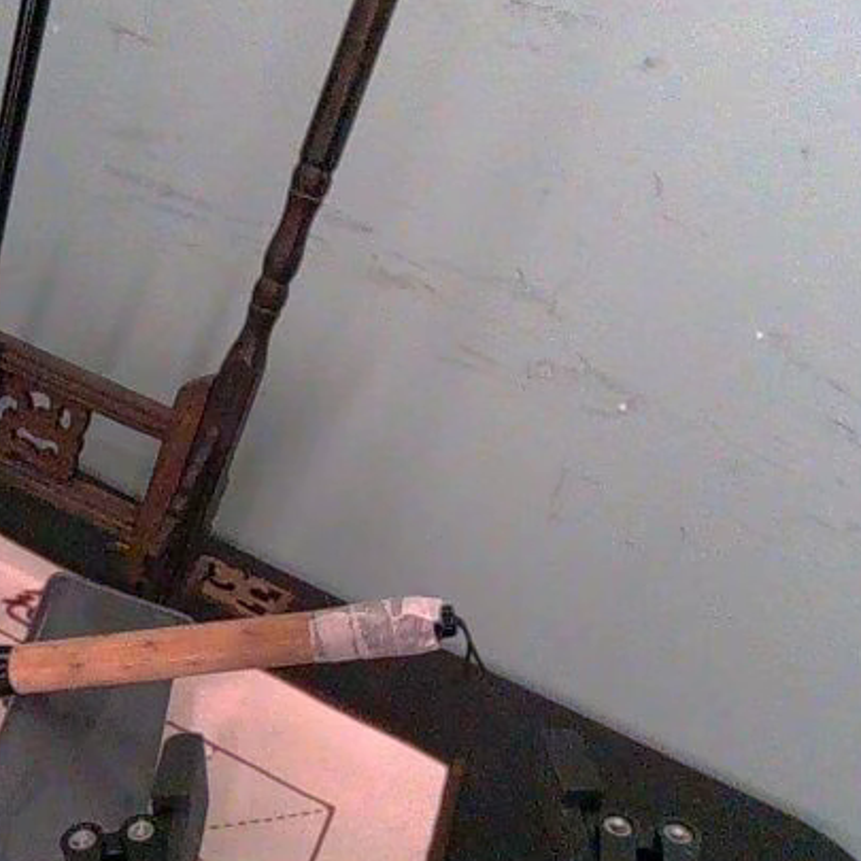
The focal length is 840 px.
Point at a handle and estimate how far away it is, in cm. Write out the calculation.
Pixel: (375, 630)
Edge pixels: (10, 666), (437, 623)
Size in the image = √((437 - 10)² + (666 - 623)²) = 429 px
Physical size ≈ 11.2 cm
Distance from the camera = focal length · physical size / size in the image = 840 · 11.2 / 429 = 21.9 cm
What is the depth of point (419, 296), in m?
0.392
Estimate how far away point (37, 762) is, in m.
0.216
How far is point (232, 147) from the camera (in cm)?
39.2
